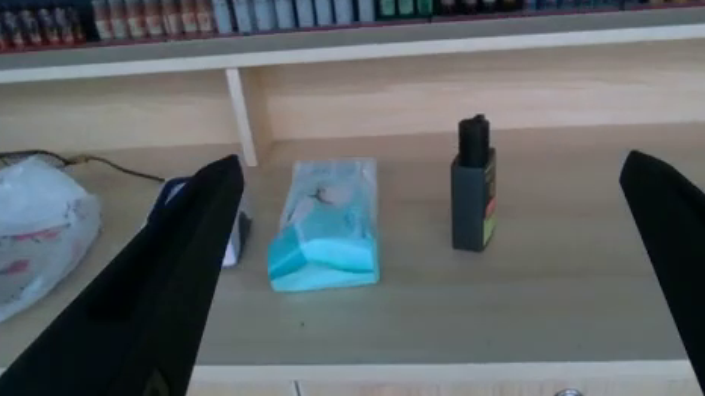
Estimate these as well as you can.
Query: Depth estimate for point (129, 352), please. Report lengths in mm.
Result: The depth is 72 mm.
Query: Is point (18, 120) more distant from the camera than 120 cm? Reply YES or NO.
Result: NO
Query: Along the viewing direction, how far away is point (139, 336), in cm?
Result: It's about 7.5 cm away.
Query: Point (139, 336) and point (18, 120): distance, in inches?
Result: Somewhere around 38.2 in.
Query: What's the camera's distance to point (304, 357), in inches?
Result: I'd say 18.3 in.
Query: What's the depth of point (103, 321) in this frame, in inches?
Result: It's 3.1 in away.
